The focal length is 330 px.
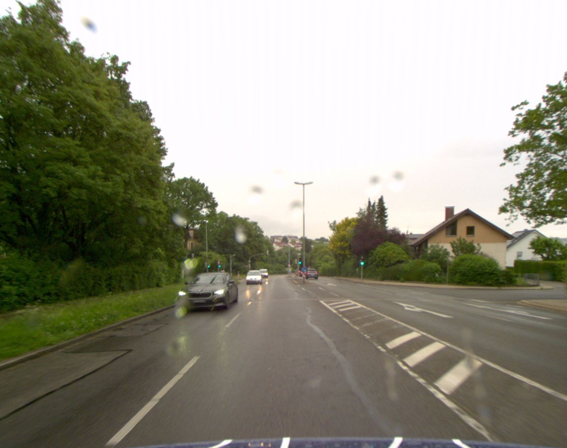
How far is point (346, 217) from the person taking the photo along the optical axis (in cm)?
6033

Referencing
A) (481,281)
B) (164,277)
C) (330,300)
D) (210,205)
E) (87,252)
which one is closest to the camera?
(330,300)

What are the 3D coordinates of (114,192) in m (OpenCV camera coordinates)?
(-6.13, -1.07, 12.41)

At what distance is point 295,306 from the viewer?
45.5 feet

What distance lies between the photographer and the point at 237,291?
15930 mm

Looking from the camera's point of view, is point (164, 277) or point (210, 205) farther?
point (210, 205)

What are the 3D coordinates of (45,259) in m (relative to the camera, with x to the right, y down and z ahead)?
(-10.54, 1.62, 14.79)

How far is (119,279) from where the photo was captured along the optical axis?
19392mm

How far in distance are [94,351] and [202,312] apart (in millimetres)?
5411

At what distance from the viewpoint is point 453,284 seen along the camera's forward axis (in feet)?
98.6

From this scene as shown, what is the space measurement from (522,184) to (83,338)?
23.8 m

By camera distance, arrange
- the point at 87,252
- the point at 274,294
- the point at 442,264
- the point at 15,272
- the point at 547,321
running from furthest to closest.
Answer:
the point at 442,264 > the point at 274,294 > the point at 87,252 > the point at 15,272 > the point at 547,321

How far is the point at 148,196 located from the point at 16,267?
6.03 metres

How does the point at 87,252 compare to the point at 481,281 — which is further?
the point at 481,281

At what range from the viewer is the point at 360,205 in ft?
175

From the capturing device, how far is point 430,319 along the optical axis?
954 centimetres

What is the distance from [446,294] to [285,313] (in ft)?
43.0

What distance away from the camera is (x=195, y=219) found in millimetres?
72511

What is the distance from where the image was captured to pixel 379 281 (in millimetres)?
35645

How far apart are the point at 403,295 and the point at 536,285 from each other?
2125 cm

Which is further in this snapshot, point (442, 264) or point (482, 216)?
point (482, 216)

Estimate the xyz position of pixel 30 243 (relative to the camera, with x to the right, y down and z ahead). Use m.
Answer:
(-11.79, 0.98, 15.68)

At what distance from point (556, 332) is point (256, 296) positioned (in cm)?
1424
